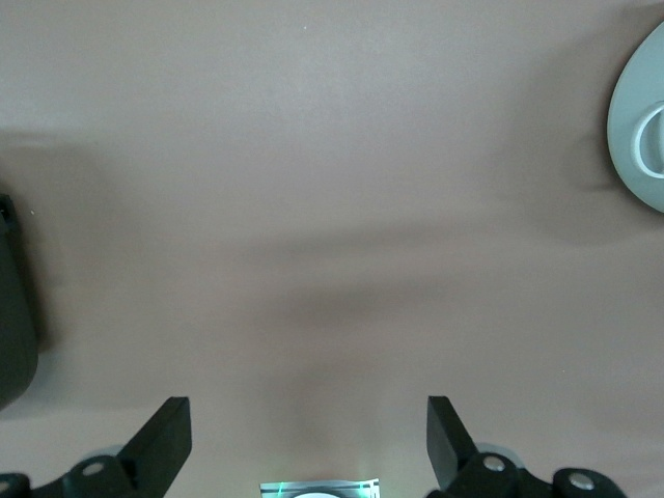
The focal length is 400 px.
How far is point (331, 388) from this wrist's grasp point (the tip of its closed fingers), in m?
0.456

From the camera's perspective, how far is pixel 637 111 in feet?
1.349

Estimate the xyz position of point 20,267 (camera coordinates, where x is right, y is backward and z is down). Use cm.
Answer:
(-44.7, -56.6, 1.9)

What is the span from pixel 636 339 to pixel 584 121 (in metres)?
0.314

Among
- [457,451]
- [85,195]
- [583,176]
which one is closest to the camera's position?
[457,451]

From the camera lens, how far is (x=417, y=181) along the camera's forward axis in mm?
507

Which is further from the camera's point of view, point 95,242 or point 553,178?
point 95,242

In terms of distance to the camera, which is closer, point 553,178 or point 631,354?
point 553,178

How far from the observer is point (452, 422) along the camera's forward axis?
0.417 ft

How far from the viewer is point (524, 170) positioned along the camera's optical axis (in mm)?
498

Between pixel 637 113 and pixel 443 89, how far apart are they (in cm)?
20.1

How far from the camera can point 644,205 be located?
505mm

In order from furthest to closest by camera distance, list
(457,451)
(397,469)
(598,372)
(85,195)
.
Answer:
(397,469) → (598,372) → (85,195) → (457,451)

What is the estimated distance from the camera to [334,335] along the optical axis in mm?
574

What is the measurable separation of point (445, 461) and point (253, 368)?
0.506 m

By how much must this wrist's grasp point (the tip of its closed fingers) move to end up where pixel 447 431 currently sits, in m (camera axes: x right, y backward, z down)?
(0.045, 0.042, -0.008)

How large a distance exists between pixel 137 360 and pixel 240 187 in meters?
0.313

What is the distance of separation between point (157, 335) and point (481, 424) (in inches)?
19.82

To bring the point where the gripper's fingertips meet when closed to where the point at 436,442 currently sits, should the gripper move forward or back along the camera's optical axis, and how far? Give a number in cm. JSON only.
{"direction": "back", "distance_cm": 2.4}

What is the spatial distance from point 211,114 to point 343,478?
1.909 ft

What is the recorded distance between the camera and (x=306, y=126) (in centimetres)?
49.4

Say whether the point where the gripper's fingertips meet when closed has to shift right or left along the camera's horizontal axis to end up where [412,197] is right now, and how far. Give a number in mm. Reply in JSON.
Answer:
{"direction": "right", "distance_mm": 109}

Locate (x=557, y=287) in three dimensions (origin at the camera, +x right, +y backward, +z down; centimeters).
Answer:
(30.0, -54.0, 4.6)

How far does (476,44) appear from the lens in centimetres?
46.0

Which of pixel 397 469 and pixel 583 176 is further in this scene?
pixel 397 469

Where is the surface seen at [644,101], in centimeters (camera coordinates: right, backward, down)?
(31.3, -40.4, -15.4)

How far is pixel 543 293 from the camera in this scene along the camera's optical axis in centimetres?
54.3
